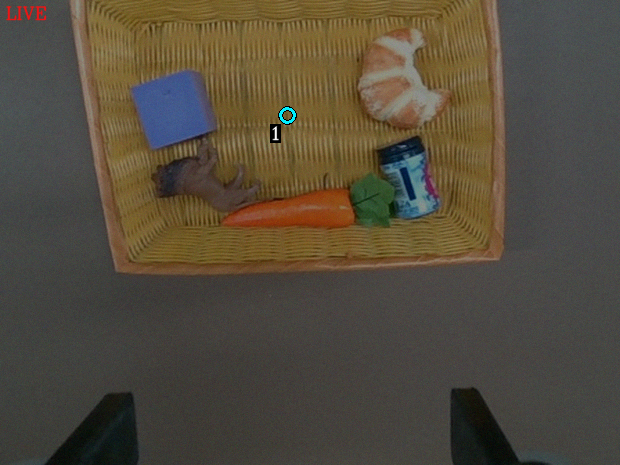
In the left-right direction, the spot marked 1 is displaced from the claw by 3.2 cm left.
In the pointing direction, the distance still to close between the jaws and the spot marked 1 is 41.6 cm.
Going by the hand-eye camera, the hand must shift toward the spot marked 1 up.
